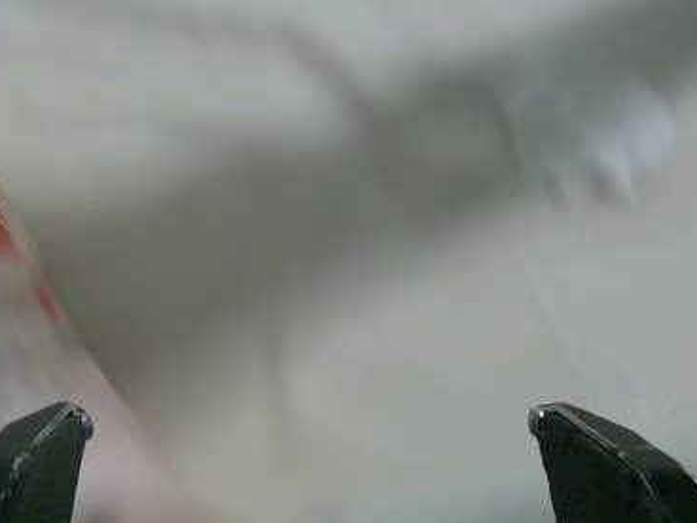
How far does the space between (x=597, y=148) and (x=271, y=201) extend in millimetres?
154

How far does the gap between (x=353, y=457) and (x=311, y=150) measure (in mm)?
150

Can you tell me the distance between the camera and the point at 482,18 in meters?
0.40

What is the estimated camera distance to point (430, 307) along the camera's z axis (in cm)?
37.1

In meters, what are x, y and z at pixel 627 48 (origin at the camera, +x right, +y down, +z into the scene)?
(0.130, -0.100, 0.388)

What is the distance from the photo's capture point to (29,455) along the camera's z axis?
0.281 feet

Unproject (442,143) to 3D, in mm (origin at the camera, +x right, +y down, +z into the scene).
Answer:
(44, -56, 384)

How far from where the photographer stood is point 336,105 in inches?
15.46

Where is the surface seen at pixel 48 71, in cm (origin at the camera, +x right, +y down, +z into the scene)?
(-16.2, -10.3, 40.8)

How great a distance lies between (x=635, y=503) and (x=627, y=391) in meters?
0.29

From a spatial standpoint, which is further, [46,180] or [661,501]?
[46,180]

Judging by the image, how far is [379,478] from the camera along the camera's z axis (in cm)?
35.9

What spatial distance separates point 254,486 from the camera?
1.181 feet

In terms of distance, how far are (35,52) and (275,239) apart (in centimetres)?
17.2

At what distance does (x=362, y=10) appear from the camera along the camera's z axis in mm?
403

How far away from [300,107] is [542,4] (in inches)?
4.99

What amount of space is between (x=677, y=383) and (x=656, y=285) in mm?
44

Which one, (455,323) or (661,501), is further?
(455,323)

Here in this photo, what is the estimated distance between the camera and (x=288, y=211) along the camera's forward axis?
0.38m

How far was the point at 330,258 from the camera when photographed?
37.8cm

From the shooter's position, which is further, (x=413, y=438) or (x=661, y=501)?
(x=413, y=438)
